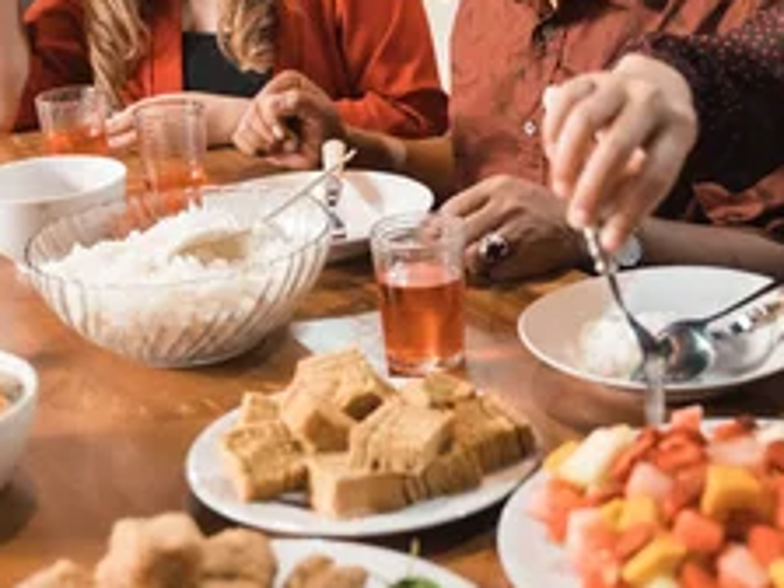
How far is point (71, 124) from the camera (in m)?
2.193
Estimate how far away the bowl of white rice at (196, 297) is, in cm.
149.2
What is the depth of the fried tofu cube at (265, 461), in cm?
121.0
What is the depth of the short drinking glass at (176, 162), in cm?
197.3
